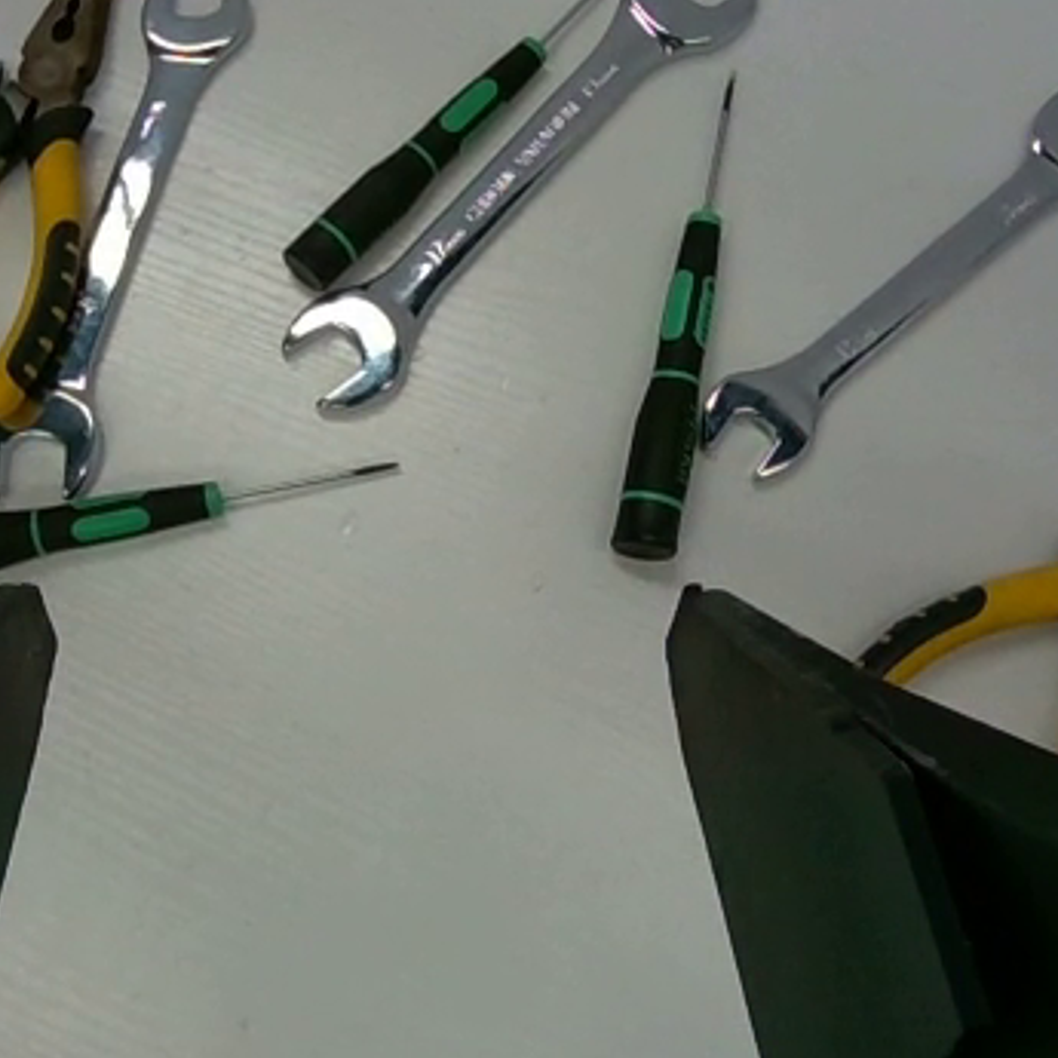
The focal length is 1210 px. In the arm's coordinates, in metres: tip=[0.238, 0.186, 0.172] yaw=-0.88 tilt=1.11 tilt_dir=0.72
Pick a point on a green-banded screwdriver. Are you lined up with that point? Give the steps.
Green-banded screwdriver: pixel (673, 406)
Going straight down, the gripper lands at: (413, 689)
Error right in the image ~ 0.070 m
Error up in the image ~ 0.071 m
Image right, in the arm's axes = (cos(yaw), sin(yaw)) = (cos(-0.88), sin(-0.88)) = (0.637, -0.771)
Image up, in the arm's axes = (-sin(yaw), cos(yaw)) = (0.771, 0.637)
Move = error right * image right + error up * image up = 0.070 * (0.637, -0.771) + 0.071 * (0.771, 0.637) = (0.099, -0.009) m
New position = tip + move = (0.238, 0.186) + (0.099, -0.009) = (0.337, 0.177) m
Distance to move = sqrt(0.099**2 + (-0.009)**2) = 0.099 m
Lined up (within 0.02 m)? 0.099 >= 0.02, so no
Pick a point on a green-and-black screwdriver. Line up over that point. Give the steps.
Green-and-black screwdriver: pixel (338, 237)
Going straight down, the gripper lands at: (413, 689)
Error right in the image ~ -0.017 m
Error up in the image ~ 0.121 m
Image right, in the arm's axes = (cos(yaw), sin(yaw)) = (cos(-0.88), sin(-0.88)) = (0.637, -0.771)
Image up, in the arm's axes = (-sin(yaw), cos(yaw)) = (0.771, 0.637)
Move = error right * image right + error up * image up = -0.017 * (0.637, -0.771) + 0.121 * (0.771, 0.637) = (0.082, 0.090) m
New position = tip + move = (0.238, 0.186) + (0.082, 0.090) = (0.320, 0.276) m
Distance to move = sqrt(0.082**2 + 0.090**2) = 0.122 m
Lined up before the move (within 0.02 m)? 0.122 >= 0.02, so no
